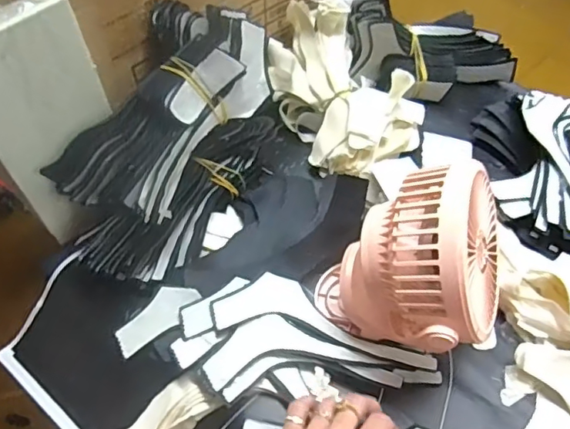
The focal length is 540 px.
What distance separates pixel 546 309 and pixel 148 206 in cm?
33.8

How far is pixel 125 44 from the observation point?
0.48 metres

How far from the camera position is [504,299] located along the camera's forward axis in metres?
0.45

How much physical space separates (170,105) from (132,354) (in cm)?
20.4

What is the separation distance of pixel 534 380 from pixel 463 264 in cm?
17.8

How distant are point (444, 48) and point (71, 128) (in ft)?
1.31

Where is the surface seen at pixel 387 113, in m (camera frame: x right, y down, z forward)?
(0.100, -0.095, 0.529)

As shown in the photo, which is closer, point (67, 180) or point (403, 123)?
point (67, 180)

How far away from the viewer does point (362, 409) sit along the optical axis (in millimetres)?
371

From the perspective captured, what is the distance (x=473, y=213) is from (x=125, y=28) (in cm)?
32.1

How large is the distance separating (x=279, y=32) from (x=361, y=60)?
94mm

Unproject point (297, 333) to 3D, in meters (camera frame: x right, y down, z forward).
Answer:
(0.011, 0.099, 0.438)

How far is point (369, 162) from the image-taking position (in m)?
0.54

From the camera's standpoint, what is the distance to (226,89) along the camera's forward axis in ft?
1.56

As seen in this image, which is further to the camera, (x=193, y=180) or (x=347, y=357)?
(x=193, y=180)

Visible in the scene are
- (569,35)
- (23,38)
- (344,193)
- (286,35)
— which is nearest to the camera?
(23,38)

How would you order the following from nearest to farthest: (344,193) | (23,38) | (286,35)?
(23,38) → (344,193) → (286,35)

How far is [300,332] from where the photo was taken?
437 mm

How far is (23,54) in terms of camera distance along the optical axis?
1.331ft

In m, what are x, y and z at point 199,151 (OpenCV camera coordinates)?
(-0.077, -0.055, 0.507)

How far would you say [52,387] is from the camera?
0.50m

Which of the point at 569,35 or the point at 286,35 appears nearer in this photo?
the point at 286,35

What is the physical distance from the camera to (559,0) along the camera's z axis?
2.02 meters
